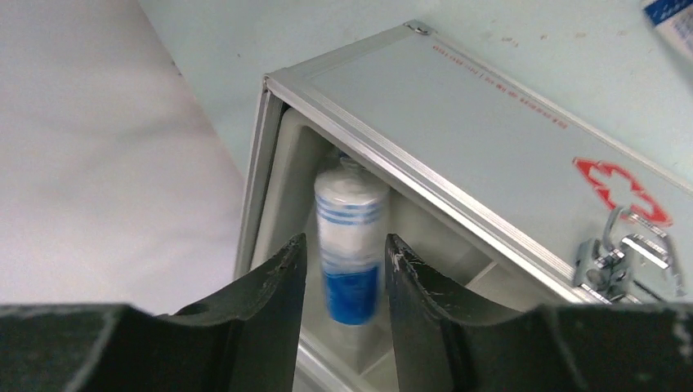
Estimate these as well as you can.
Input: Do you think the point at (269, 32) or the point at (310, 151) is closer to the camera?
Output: the point at (310, 151)
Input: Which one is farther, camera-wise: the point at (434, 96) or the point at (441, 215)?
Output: the point at (434, 96)
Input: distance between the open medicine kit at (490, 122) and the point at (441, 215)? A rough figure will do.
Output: 56 mm
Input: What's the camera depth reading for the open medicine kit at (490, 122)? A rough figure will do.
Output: 137 mm
